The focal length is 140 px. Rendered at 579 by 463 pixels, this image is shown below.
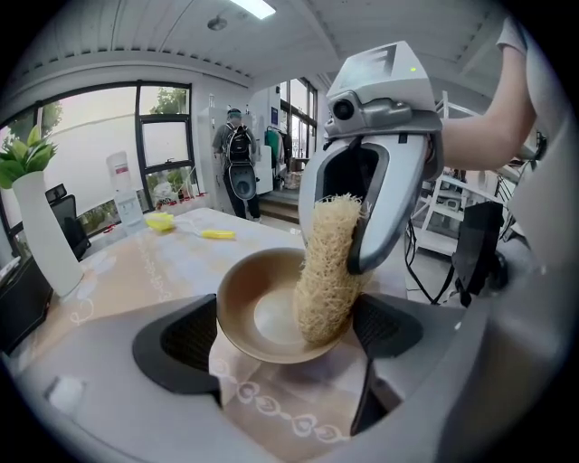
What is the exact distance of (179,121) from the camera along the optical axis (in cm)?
165.8

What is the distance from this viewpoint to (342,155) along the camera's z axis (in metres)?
0.114

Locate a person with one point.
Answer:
[235,163]

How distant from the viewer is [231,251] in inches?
9.00

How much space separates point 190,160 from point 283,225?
2.134 m

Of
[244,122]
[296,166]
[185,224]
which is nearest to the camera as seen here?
[185,224]

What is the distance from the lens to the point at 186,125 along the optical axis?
1779 mm

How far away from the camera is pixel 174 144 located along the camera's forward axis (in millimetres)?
1755

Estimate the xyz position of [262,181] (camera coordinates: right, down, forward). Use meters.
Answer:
(-0.474, -1.008, 2.817)

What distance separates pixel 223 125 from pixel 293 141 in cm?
370.7

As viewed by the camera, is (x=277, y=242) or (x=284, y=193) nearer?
(x=277, y=242)

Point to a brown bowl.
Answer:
[258, 312]

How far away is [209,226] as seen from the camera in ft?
1.016

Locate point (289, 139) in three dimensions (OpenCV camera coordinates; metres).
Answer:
(0.114, -2.426, 3.346)

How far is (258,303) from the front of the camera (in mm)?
123

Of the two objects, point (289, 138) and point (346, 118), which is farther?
point (289, 138)

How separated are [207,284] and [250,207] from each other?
2.246m

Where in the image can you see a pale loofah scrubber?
(326,280)

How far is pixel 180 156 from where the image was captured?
193.2 cm

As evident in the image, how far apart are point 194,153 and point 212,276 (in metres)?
2.886
